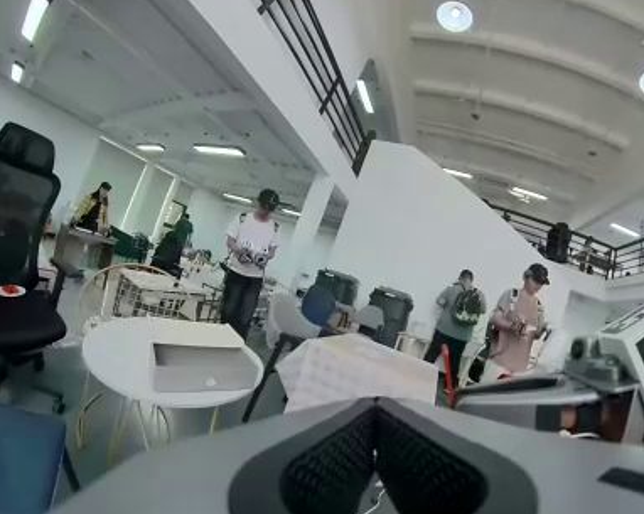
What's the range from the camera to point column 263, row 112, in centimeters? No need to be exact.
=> 309 centimeters
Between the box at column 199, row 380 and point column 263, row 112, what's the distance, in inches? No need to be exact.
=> 132 inches
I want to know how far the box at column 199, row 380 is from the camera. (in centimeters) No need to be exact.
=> 51 centimeters
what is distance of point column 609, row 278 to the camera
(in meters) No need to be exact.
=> 3.42 meters
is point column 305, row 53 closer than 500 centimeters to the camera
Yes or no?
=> yes
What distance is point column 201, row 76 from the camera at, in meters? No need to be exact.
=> 2.63 meters
